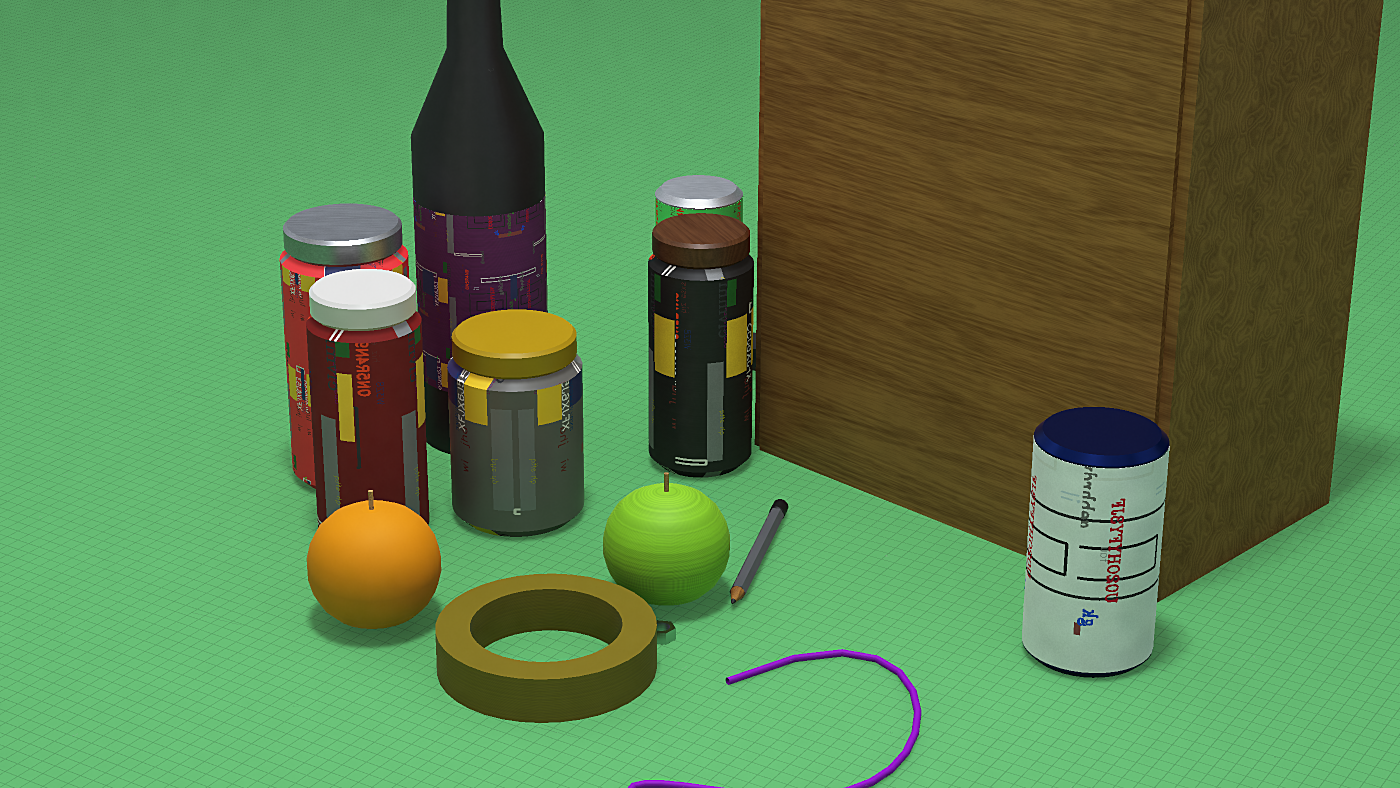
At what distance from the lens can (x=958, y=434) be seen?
146.8cm

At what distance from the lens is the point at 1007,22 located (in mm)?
1362

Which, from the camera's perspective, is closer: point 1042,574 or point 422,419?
point 1042,574

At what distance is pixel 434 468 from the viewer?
61.37 inches

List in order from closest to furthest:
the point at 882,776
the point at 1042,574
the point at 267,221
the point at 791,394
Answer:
the point at 882,776, the point at 1042,574, the point at 791,394, the point at 267,221

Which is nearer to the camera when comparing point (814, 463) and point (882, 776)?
point (882, 776)

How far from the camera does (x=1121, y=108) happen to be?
4.357 ft

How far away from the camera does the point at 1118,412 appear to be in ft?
4.381

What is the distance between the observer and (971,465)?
1468 millimetres

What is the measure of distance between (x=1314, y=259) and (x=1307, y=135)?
0.250 feet

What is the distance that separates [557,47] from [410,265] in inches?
21.45

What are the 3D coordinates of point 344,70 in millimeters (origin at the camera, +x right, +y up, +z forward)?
(-303, 276, 2291)

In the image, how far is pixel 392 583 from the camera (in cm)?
134.7

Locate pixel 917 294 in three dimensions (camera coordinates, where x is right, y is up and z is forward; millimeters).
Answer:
(118, 54, 1460)

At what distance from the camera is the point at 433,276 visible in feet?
5.043

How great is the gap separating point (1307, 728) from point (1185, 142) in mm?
290

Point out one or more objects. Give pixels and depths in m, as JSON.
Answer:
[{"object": "jar", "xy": [367, 391], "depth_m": 1.416}, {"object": "nut", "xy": [665, 632], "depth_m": 1.364}]

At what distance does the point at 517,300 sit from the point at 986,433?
284 millimetres
